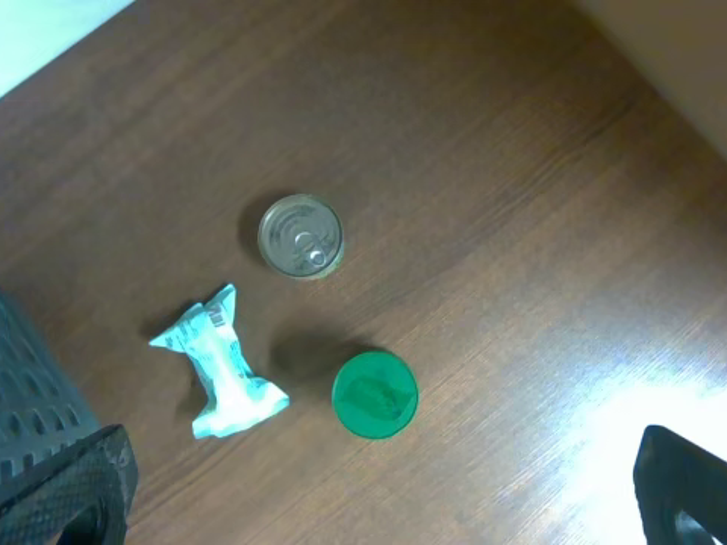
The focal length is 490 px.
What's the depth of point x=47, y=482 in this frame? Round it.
Point x=47, y=482 sits about 7 cm away.
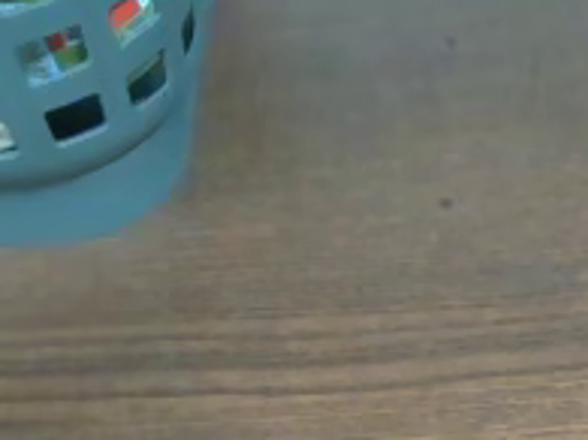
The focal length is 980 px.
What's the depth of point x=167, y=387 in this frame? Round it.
Point x=167, y=387 sits about 28 cm away.
